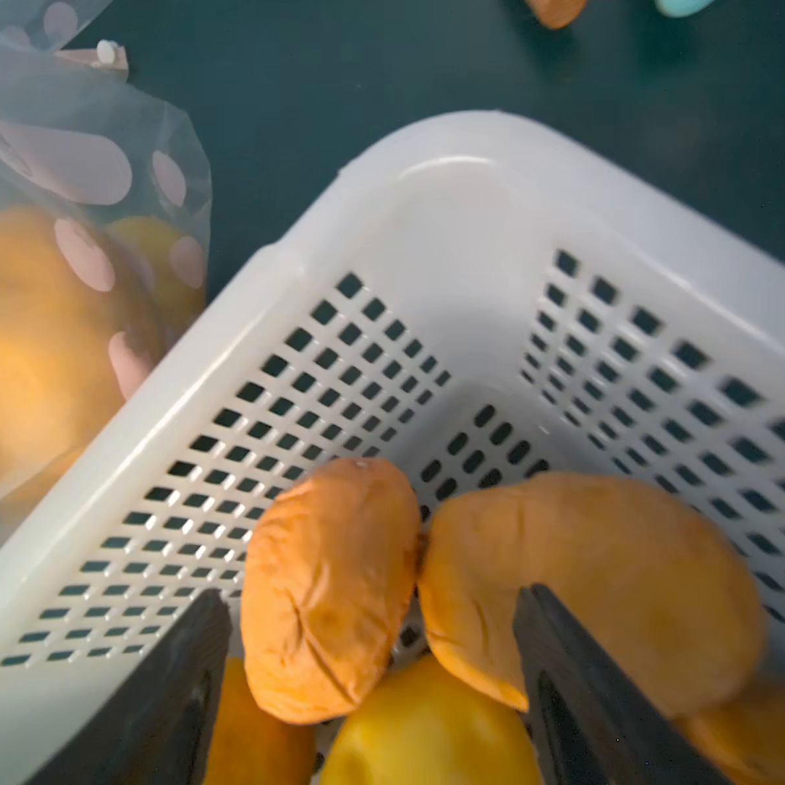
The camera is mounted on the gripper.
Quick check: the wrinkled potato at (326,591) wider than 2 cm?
yes

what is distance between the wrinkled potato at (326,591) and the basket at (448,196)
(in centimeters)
10.6

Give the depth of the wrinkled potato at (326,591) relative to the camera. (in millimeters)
124

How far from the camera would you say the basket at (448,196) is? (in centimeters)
11.5

